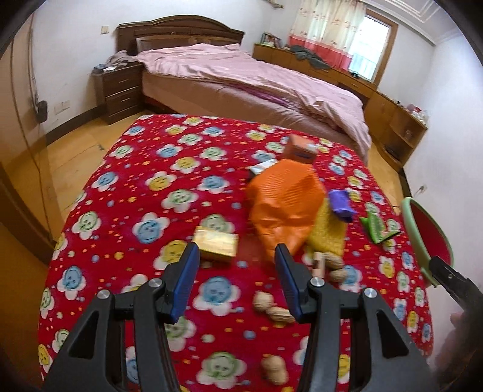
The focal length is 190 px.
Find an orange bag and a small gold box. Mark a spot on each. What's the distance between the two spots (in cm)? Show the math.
Orange bag: at (284, 199), depth ≈ 19.4 cm
Small gold box: at (216, 244), depth ≈ 17.4 cm
Gap across the image ≈ 8.2 cm
Depth gap = 19.4 - 17.4 = 2.0 cm
Total distance = √(gap across the image² + depth gap²) = √(8.2² + 2.0²) = 8.4 cm
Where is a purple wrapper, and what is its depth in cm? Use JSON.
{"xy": [341, 203], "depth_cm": 21.8}
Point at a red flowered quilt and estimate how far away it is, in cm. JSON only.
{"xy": [145, 169], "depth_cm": 24.4}
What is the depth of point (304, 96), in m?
0.84
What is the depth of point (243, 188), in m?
0.25
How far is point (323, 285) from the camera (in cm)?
7.2
